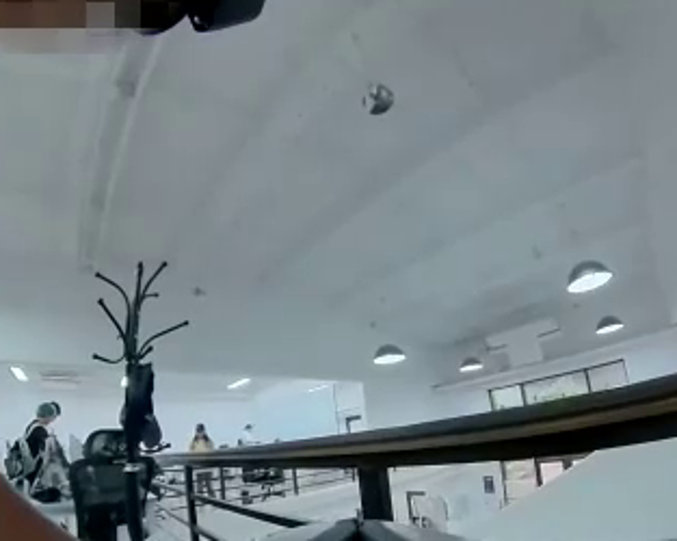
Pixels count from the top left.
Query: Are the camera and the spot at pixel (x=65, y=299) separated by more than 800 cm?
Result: No.
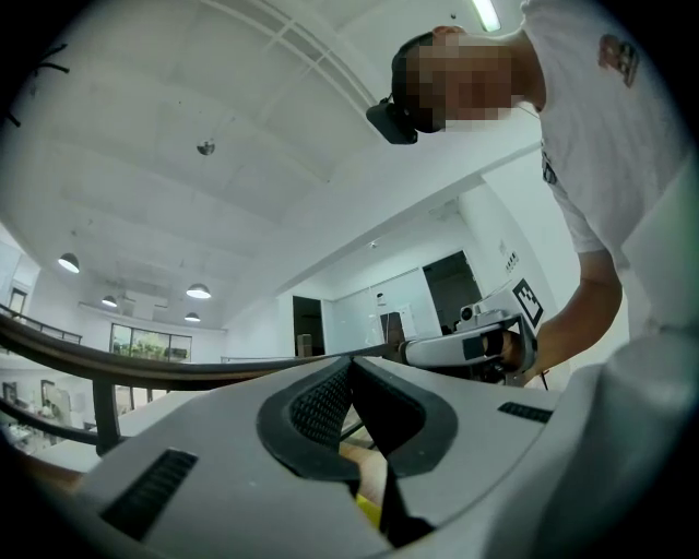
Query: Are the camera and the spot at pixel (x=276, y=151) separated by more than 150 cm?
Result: Yes.
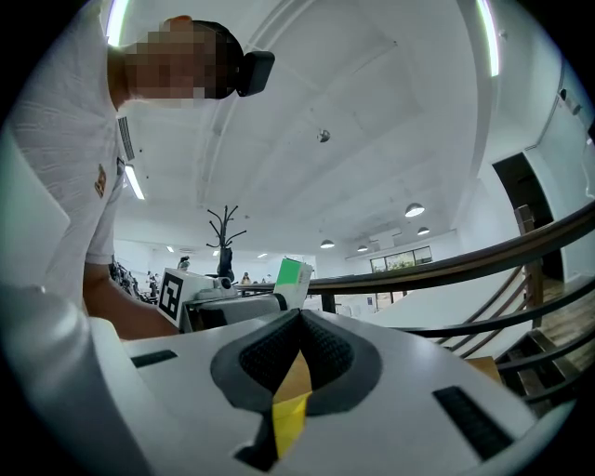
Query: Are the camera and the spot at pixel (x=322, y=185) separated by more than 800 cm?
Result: No.
